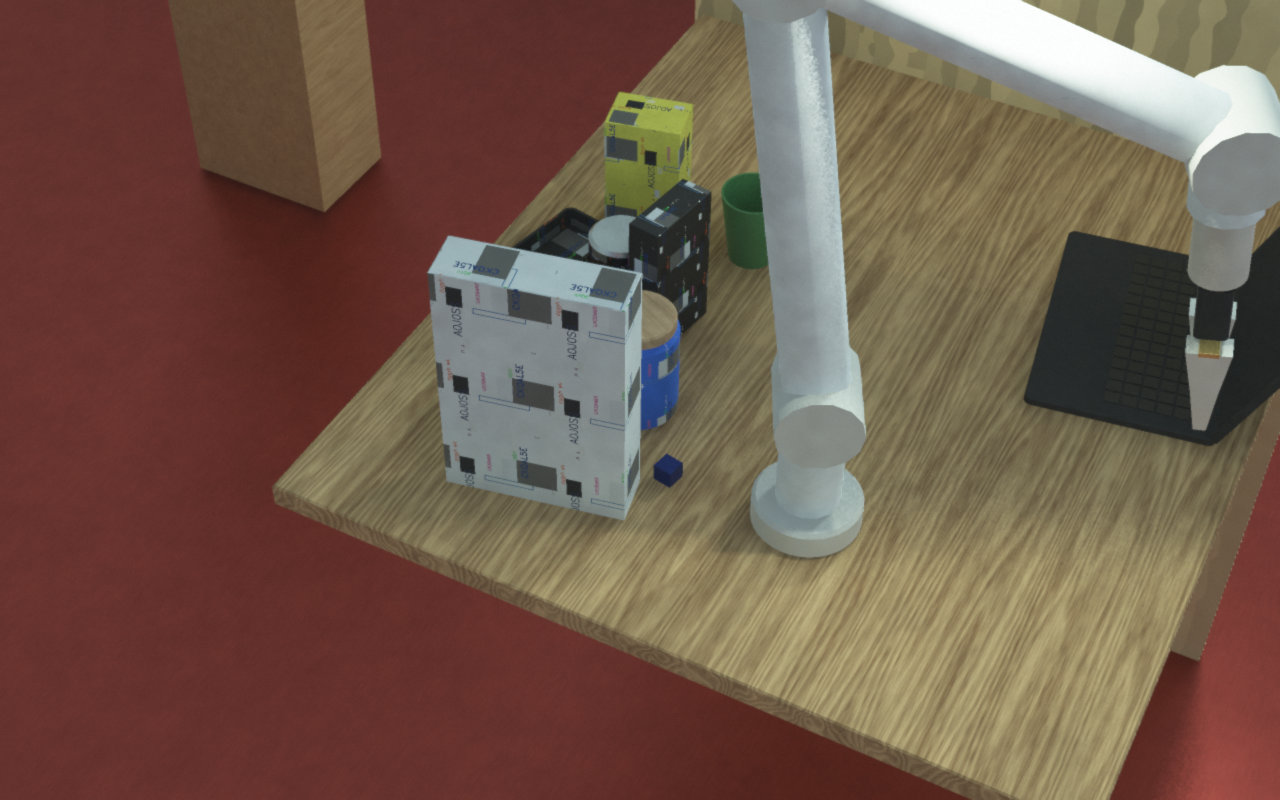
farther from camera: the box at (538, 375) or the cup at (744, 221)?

cup

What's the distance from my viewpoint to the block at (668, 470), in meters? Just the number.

1.96

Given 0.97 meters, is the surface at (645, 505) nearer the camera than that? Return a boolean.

False

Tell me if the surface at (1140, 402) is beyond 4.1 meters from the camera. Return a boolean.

False

